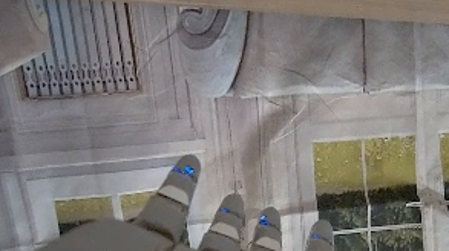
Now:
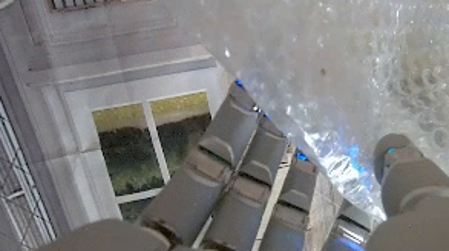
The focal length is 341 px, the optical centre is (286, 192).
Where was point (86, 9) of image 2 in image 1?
[62, 100]
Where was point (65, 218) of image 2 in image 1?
out of view
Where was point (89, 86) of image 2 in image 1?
[55, 175]
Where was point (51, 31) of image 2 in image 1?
[20, 118]
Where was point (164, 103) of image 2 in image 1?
[136, 197]
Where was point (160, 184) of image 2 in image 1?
out of view
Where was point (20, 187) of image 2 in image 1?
out of view
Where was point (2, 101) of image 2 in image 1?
out of view
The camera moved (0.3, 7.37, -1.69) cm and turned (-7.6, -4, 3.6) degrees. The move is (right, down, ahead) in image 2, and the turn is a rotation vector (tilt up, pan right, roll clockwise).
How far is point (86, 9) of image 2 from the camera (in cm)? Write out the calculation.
In image 1: (62, 100)
Lens distortion: small, but non-square pixels can throw off triangulation
Depth ~ 44.0 cm
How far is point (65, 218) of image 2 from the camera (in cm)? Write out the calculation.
In image 1: out of view, so can't triangulate
Depth ~ 51.3 cm
